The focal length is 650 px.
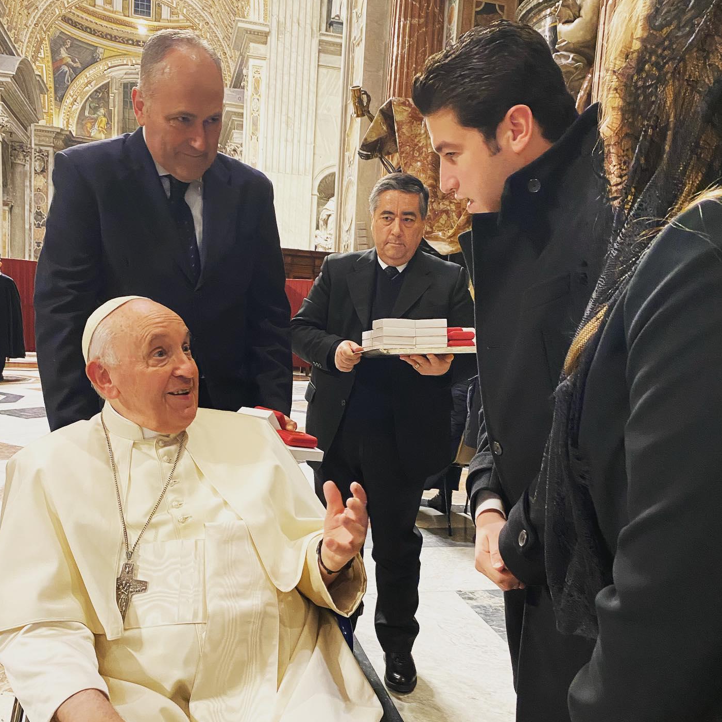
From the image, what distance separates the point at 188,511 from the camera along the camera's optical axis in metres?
1.69

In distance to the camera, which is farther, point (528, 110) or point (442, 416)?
point (442, 416)

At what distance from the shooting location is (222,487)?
1.74m

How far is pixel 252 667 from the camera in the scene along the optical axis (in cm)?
154

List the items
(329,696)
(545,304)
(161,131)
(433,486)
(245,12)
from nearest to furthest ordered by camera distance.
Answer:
1. (545,304)
2. (329,696)
3. (161,131)
4. (433,486)
5. (245,12)

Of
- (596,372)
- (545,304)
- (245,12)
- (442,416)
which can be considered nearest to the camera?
(596,372)

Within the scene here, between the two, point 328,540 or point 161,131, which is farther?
point 161,131

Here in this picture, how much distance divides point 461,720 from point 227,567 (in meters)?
1.30

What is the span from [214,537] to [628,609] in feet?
3.85

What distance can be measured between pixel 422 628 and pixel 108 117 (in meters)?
37.9

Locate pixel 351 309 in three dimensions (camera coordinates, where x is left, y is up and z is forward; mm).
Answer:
(41, 222, 2814)

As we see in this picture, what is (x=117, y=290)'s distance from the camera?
2.04 m

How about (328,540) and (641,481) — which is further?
(328,540)

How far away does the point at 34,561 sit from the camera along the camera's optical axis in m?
1.52

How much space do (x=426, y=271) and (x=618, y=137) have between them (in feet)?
6.24

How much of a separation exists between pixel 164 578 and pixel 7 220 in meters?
26.8

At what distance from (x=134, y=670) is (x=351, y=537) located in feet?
1.92

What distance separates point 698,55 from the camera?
0.74 metres

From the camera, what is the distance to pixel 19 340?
12.7 metres

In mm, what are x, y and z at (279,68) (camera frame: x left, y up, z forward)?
(2105, 7535, 16743)

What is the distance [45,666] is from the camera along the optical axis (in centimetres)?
135

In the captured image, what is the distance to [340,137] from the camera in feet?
28.4

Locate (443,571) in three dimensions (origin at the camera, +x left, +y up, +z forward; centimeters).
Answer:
(-47, -119, 369)
